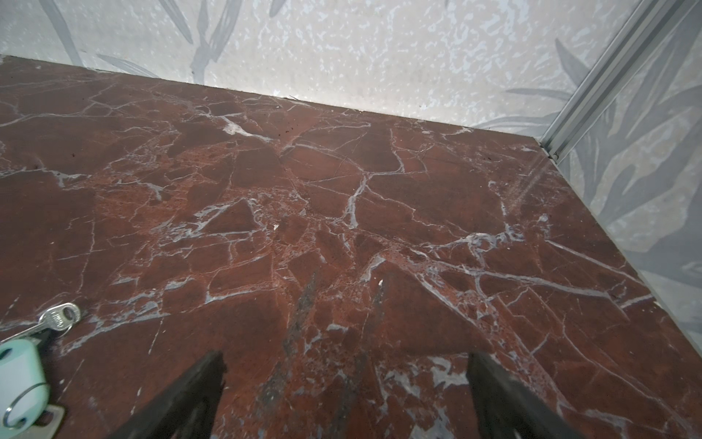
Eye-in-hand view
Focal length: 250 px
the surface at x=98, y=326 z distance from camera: 15.8 cm
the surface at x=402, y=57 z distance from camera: 37.0 cm
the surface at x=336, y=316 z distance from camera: 17.8 cm
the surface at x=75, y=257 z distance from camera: 18.5 cm
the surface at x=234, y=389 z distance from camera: 14.5 cm
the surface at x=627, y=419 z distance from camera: 15.7 cm
